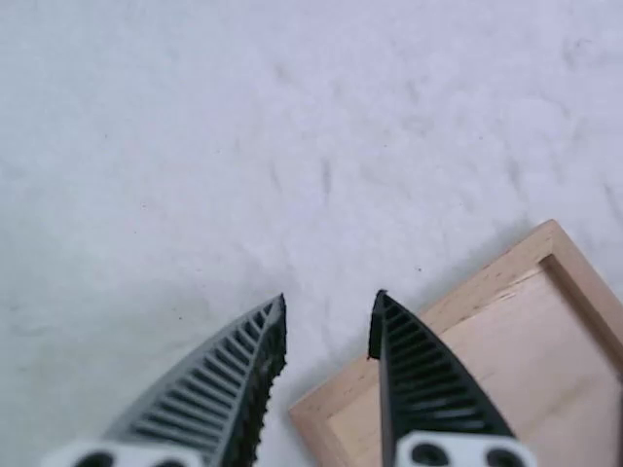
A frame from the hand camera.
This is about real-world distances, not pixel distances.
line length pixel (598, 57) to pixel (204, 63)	16.6 centimeters
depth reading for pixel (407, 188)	17.3 centimeters
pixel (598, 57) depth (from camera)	18.6 centimeters
